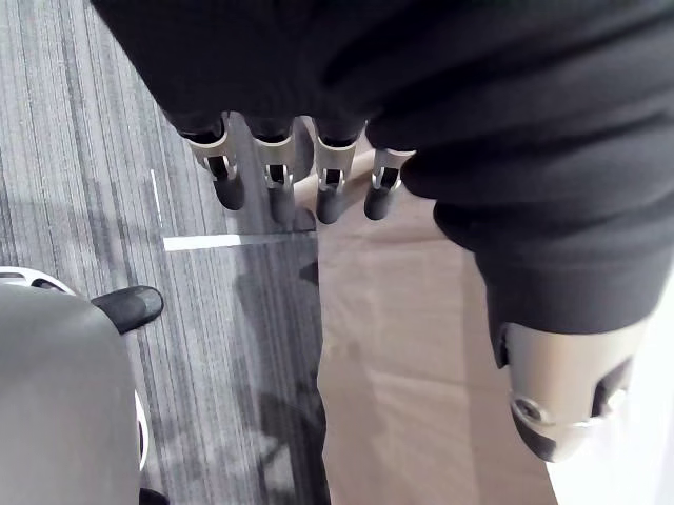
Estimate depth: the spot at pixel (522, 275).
6.4cm
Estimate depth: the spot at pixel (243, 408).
59.8cm
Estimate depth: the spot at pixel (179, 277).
55.9cm
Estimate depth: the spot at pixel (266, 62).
6.4cm
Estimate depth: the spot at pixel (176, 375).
54.9cm
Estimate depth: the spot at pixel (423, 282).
35.1cm
